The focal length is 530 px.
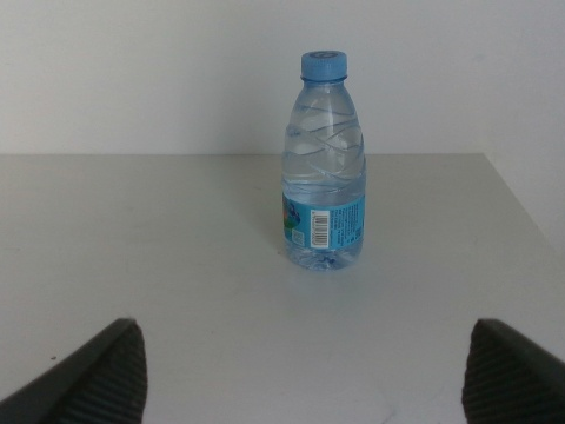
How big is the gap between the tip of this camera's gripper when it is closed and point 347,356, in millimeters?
229

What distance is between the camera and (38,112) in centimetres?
62.0

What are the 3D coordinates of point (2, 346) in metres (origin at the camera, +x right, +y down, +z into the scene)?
(-0.185, 0.089, 0.350)

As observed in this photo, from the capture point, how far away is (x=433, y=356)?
33.6 centimetres

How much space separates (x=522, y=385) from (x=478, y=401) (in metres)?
0.020

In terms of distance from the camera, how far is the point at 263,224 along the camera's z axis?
492 millimetres

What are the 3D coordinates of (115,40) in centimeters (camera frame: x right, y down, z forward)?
(-18.0, -18.5, 57.3)

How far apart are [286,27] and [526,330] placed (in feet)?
1.224

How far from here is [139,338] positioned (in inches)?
4.42

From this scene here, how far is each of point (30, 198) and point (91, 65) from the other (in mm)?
161

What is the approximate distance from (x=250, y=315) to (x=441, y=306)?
5.36 inches

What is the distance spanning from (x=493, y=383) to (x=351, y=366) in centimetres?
23.2

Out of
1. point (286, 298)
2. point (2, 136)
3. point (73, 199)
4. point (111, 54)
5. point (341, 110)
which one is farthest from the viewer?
point (2, 136)

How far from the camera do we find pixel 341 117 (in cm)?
36.3

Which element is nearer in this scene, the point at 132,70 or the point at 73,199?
the point at 73,199

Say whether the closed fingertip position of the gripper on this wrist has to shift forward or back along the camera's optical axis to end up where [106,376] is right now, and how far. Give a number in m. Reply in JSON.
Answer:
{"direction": "back", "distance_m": 0.025}

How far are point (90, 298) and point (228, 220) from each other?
0.496 feet

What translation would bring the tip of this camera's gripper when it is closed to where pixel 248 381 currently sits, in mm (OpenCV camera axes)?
(-25, 69, 201)

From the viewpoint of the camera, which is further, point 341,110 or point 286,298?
point 286,298

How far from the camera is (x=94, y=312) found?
0.381 meters

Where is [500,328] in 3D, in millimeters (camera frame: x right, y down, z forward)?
(44, 24, 109)

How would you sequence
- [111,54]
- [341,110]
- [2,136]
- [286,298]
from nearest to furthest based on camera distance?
1. [341,110]
2. [286,298]
3. [111,54]
4. [2,136]

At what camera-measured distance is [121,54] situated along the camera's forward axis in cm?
58.1

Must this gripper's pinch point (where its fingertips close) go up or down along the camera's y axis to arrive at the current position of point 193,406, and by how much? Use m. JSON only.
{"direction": "down", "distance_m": 0.078}

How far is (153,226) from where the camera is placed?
0.491m

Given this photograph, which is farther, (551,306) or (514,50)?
(514,50)

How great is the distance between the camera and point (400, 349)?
34.2cm
